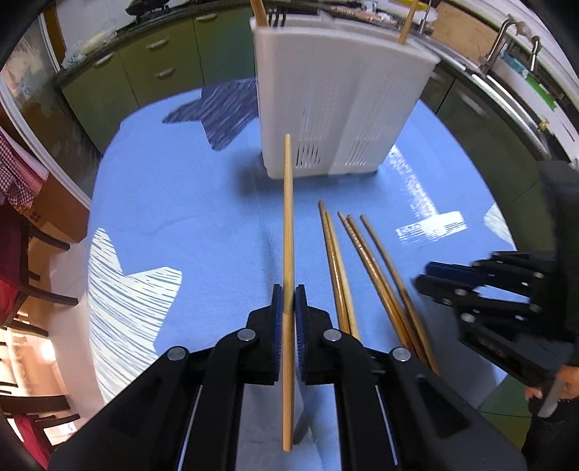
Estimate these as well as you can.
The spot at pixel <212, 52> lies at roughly 1009 mm from the camera.
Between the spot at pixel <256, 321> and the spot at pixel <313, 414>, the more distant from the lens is the spot at pixel <313, 414>.
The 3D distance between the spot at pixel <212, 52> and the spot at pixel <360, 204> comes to 1512 mm.
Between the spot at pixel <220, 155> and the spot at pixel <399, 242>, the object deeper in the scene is the spot at pixel <220, 155>.
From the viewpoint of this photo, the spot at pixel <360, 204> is 227 mm away.
